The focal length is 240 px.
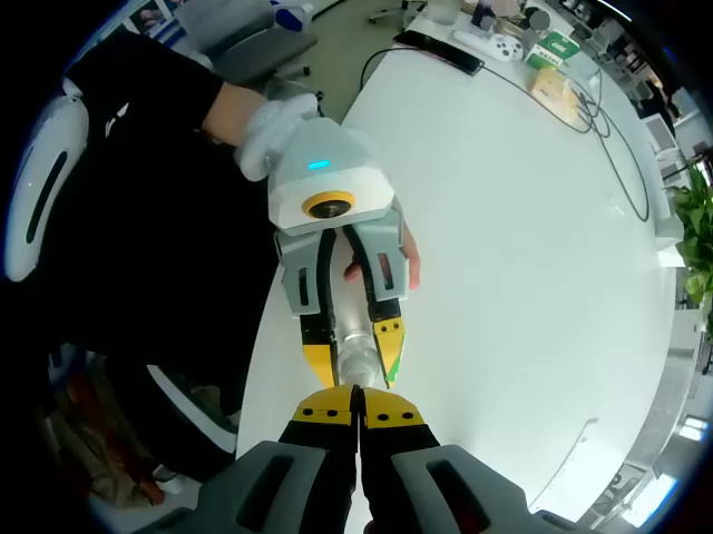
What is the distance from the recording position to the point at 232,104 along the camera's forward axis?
0.718 ft

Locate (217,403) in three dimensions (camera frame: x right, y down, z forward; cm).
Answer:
(-21.6, 18.6, 25.6)

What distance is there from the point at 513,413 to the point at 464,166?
317 mm

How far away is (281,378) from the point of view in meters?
0.219

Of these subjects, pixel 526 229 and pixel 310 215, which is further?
pixel 526 229

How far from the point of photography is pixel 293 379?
0.721 ft

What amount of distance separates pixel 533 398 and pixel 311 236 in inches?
12.98

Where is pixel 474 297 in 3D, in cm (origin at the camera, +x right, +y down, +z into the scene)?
(11.4, 2.3, 23.3)

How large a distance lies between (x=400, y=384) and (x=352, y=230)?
0.531 ft

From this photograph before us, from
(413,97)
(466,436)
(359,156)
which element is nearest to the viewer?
(359,156)

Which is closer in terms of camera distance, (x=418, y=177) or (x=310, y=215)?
(x=310, y=215)

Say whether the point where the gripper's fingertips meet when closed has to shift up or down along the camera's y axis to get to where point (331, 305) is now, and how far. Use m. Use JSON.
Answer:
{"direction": "up", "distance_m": 0.033}

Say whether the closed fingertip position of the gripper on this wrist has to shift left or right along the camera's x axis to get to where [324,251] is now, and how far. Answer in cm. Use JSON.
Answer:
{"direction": "left", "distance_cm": 4.1}

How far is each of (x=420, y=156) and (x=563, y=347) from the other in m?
0.316

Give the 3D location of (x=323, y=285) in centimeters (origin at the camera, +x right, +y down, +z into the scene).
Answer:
(-3.1, 0.7, 16.6)

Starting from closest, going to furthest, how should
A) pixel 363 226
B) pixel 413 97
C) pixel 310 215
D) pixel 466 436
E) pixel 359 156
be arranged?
pixel 359 156 < pixel 310 215 < pixel 363 226 < pixel 466 436 < pixel 413 97

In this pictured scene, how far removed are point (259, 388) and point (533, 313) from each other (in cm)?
32.9

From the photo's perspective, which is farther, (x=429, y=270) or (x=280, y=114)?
(x=429, y=270)

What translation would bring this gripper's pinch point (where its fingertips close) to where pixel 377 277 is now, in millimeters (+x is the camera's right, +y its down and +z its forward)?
(-4, -54, 34)

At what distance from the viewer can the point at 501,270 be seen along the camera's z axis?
0.774 feet

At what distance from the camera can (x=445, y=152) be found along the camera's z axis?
0.243 m

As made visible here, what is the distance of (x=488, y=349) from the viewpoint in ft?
0.752

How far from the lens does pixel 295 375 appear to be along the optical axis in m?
0.220

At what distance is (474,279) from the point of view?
0.768 feet

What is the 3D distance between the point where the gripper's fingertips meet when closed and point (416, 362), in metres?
0.111

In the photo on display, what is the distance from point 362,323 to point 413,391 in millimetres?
92

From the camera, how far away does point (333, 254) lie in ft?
0.748
